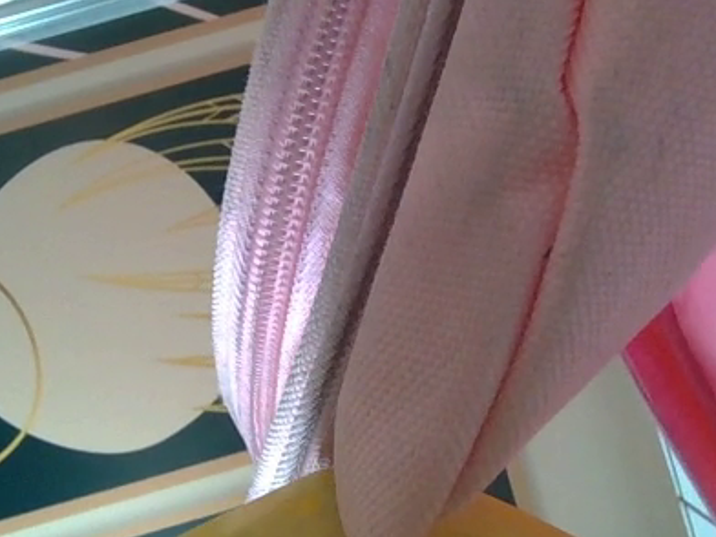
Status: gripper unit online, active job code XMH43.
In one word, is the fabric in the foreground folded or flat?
Folded

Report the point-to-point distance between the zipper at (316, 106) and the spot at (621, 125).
around 51 mm

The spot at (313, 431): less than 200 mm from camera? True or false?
true

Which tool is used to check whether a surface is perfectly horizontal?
A spirit level

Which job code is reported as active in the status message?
XMH43

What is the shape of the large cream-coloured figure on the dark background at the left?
Round

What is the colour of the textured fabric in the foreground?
Pale pink

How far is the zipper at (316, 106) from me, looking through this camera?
around 111 mm

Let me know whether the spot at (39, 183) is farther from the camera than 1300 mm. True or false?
false

